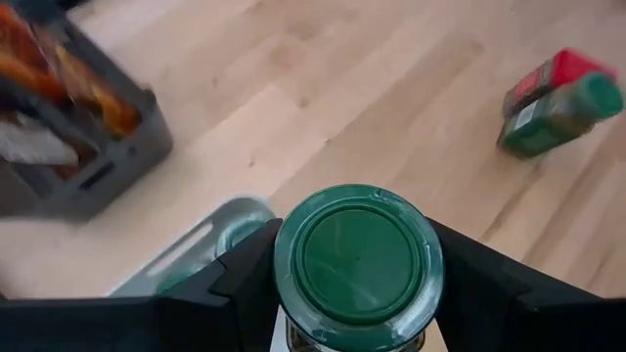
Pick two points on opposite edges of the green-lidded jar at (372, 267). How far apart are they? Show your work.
Real span ≈ 4.2 cm
Opposite edges: (275, 267), (443, 267)
Apparent span = 443 - 275 = 168 px
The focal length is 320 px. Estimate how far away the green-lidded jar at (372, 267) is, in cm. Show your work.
Depth = focal length * real span / apparent span = 320 * 4.2 / 168 = 8.0 cm
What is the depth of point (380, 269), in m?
0.078
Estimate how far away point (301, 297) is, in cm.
7.7
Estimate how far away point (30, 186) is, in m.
0.282
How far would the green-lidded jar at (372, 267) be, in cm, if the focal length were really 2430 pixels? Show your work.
Depth = focal length * real span / apparent span = 2430 * 4.2 / 168 = 60.8 cm
